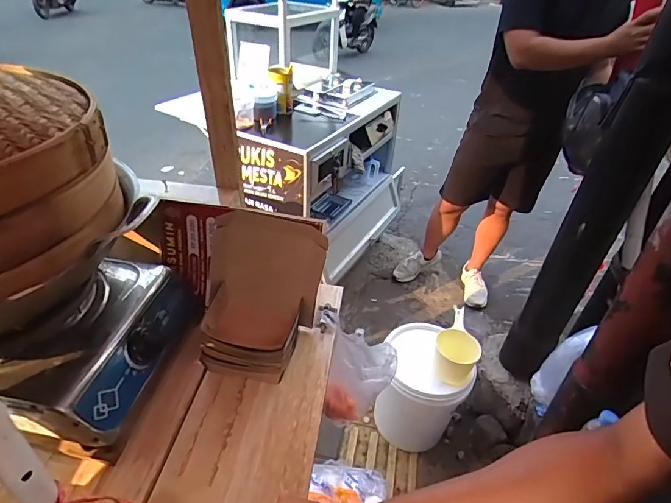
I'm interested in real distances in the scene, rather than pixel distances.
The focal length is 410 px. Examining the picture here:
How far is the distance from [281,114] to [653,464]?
5.171ft

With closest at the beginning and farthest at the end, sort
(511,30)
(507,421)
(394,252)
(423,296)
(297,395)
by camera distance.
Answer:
(297,395)
(511,30)
(507,421)
(423,296)
(394,252)

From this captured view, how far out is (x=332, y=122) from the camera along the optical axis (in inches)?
65.89

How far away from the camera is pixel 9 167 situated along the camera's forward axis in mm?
398

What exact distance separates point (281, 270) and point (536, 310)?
955mm

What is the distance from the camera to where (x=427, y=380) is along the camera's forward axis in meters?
1.44

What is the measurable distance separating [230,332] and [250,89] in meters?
1.23

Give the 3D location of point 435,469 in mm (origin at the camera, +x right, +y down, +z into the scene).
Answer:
(336, 735, 1388)

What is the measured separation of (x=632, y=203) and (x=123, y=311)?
3.743 feet

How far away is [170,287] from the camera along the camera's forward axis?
0.69 meters

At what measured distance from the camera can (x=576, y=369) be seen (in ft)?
3.02

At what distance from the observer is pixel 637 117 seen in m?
0.91

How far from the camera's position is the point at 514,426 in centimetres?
133.8

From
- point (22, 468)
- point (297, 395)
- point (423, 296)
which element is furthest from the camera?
point (423, 296)

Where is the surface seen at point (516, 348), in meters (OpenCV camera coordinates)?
(0.599, 0.320, 1.366)

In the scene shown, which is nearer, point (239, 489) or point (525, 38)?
point (239, 489)

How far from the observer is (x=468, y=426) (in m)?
1.50

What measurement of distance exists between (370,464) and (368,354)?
792 millimetres

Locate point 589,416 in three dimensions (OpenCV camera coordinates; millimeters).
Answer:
(563, 367, 915)

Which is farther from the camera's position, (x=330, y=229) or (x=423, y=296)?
(x=423, y=296)

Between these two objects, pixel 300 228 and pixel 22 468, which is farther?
pixel 300 228

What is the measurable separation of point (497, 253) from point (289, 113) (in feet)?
4.15

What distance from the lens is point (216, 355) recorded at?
0.62 meters
